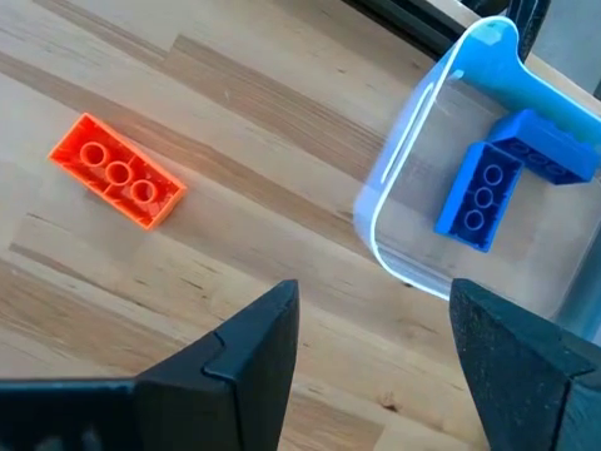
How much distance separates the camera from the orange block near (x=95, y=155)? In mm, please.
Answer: 224 millimetres
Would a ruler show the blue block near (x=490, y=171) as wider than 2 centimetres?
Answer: Yes
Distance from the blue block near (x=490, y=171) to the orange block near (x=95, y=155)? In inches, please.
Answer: 9.4 inches
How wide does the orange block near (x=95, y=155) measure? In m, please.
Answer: 0.033 metres
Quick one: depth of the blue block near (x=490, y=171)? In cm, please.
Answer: 26.9 centimetres
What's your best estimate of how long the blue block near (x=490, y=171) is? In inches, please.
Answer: 2.5 inches
